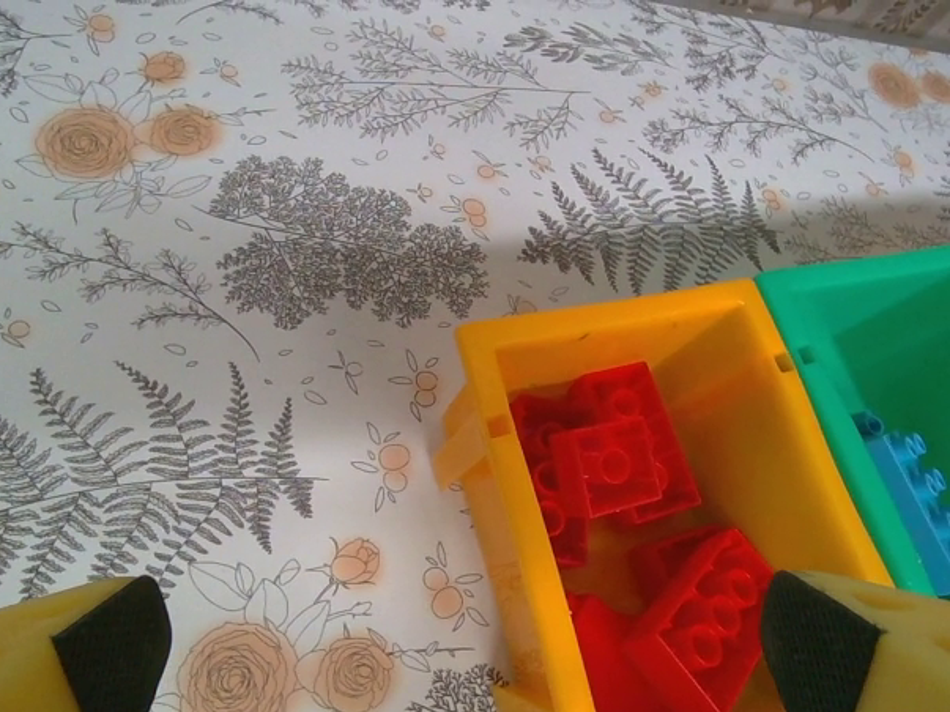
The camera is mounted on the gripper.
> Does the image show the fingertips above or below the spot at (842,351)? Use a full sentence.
The fingertips appear below the spot at (842,351) in the image.
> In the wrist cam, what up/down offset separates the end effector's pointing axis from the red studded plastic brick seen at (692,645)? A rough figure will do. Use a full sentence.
The TCP, moving up or down in the tool frame to center on the red studded plastic brick seen at (692,645), needs to go 9 centimetres down.
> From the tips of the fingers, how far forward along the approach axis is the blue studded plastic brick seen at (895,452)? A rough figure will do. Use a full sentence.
Along where the gripper points, the separation between its tips and the blue studded plastic brick seen at (895,452) is 14 centimetres.
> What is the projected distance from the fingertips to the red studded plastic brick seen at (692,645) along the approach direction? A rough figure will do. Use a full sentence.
Looking down the gripper's axis, the fingertips are behind the red studded plastic brick seen at (692,645) by 7 centimetres.
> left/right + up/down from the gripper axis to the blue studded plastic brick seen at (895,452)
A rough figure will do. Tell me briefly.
Shift 18 centimetres to the right and 6 centimetres down.
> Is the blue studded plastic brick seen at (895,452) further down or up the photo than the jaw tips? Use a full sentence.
The blue studded plastic brick seen at (895,452) is further up in the photo.
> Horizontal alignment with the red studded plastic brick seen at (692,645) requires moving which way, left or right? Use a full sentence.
For alignment with the red studded plastic brick seen at (692,645), the direction of travel is right.
